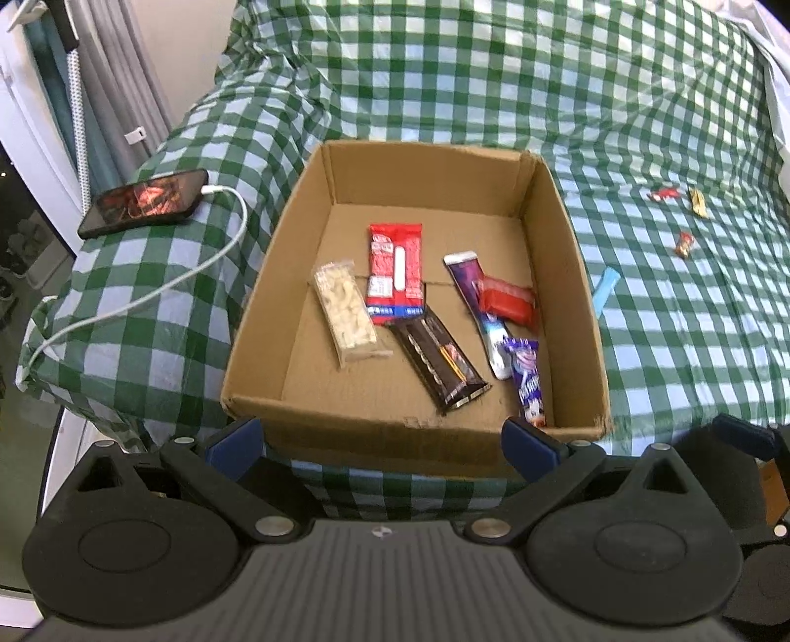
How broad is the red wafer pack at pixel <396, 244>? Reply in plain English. The breadth of the red wafer pack at pixel <396, 244> is about 0.056 m.
